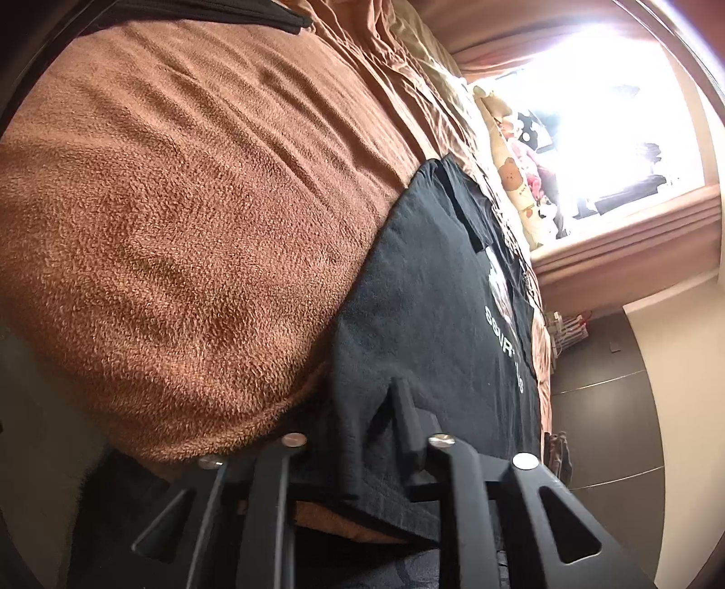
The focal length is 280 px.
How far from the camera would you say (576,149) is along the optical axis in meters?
1.547

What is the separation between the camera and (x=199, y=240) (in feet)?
0.279

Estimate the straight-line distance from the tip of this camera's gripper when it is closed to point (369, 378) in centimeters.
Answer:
0.7

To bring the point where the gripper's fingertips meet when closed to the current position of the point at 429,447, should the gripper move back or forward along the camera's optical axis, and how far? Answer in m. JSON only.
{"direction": "back", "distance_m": 0.053}

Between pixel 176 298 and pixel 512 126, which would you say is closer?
pixel 176 298

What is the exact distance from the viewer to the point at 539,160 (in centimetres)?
145.1

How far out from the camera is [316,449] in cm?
8.3

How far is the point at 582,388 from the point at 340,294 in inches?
79.72

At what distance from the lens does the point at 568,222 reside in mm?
1627

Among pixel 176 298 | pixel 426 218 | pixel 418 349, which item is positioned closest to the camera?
pixel 176 298

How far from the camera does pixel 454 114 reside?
0.767 m

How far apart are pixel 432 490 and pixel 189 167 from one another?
0.471 feet

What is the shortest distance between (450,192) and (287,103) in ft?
1.002

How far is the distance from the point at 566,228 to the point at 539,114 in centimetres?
88.4

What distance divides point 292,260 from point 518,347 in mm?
507

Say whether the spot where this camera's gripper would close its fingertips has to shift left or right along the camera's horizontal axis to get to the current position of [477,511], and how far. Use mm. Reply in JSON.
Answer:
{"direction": "right", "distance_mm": 27}

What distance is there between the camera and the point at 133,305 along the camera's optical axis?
6.1 centimetres

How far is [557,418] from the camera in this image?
1.400 meters

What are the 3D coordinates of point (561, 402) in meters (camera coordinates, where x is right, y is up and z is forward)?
(1.325, -0.596, 1.457)

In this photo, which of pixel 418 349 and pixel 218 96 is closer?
pixel 218 96

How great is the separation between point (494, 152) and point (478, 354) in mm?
1585

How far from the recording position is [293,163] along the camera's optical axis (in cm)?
13.7

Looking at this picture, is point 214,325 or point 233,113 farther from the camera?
point 233,113

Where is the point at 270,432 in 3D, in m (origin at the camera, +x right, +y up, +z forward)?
(-0.033, -0.042, 0.088)

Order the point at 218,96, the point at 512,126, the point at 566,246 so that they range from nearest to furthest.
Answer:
1. the point at 218,96
2. the point at 512,126
3. the point at 566,246

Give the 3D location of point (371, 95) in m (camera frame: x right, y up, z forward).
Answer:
(0.010, 0.308, 0.304)

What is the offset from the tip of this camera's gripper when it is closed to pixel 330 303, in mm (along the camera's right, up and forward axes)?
(-16, 40, 1)
